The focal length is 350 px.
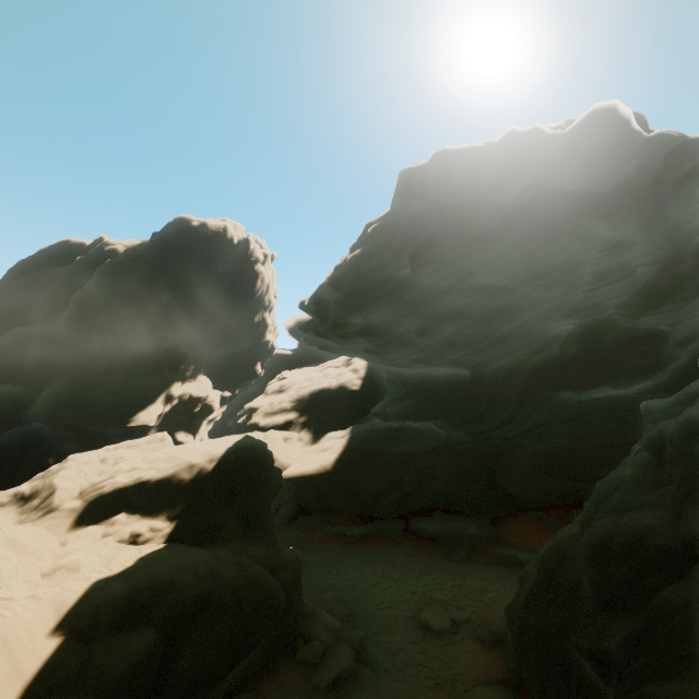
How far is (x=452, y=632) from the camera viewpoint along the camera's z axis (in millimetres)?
13242

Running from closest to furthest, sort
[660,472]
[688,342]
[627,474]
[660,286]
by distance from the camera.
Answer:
[660,472], [627,474], [660,286], [688,342]

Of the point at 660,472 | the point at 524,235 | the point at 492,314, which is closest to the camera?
the point at 660,472

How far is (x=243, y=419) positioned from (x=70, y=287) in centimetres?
2624

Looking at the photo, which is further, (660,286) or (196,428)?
(196,428)

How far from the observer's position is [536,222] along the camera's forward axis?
12.9m

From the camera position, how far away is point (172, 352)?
35250 mm

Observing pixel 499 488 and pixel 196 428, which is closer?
pixel 499 488

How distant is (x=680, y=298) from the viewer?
1806cm

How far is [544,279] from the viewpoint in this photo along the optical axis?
51.1 feet

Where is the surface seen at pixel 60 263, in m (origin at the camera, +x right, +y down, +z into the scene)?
(-40.48, -12.01, 48.97)

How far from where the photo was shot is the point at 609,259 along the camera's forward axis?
1603 cm

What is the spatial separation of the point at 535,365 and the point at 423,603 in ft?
48.7

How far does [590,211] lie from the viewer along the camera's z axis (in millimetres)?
13180

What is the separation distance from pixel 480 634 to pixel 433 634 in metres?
1.76

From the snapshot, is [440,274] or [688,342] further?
[688,342]

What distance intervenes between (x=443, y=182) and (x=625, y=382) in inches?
726

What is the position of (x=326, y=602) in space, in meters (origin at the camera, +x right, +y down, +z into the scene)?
(-0.98, 10.59, 14.64)

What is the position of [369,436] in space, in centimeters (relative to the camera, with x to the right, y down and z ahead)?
(163, 700, 2816)

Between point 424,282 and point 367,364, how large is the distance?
88.3ft

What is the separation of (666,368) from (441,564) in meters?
18.8

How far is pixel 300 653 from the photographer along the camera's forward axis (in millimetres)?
10445

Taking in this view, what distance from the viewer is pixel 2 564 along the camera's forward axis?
9227 millimetres
